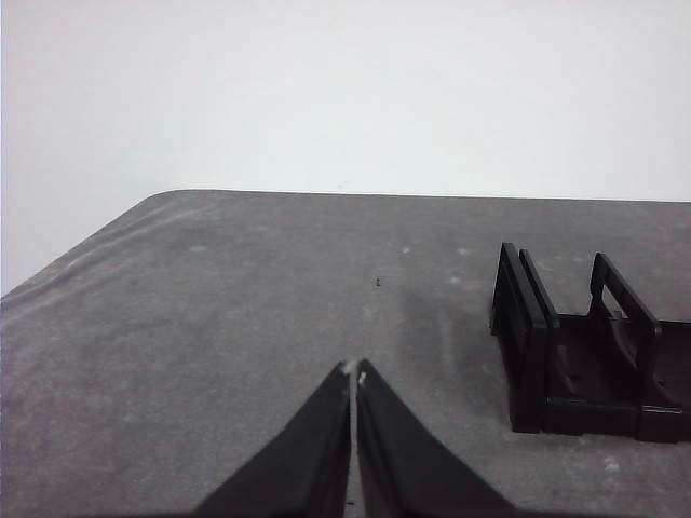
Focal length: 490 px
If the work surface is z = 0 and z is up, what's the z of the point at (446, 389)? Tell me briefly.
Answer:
Its height is 0 in.
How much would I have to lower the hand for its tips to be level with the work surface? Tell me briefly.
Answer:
The tips are 6 in up.
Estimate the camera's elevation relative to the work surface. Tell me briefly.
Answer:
It's 9 in up.
